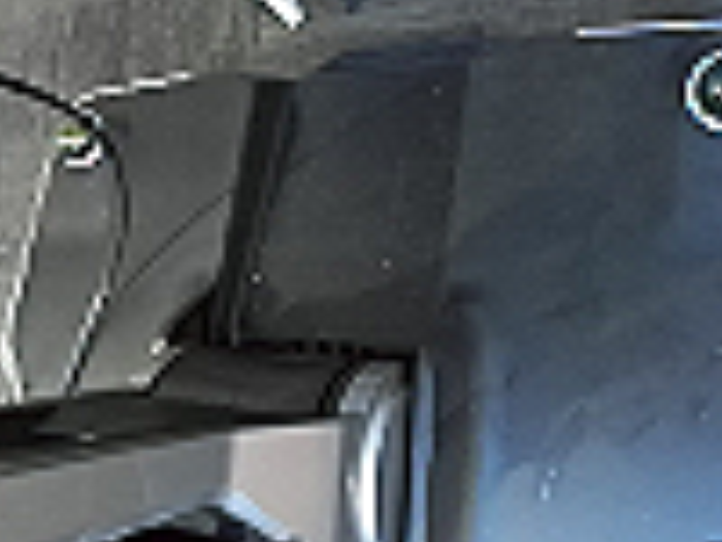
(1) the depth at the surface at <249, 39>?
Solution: 89.0 centimeters
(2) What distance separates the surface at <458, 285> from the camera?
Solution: 43.7 centimeters
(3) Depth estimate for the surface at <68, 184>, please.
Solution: 62.0 centimeters
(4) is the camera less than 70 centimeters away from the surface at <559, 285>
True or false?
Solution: True
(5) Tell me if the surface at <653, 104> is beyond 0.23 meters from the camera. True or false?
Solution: True
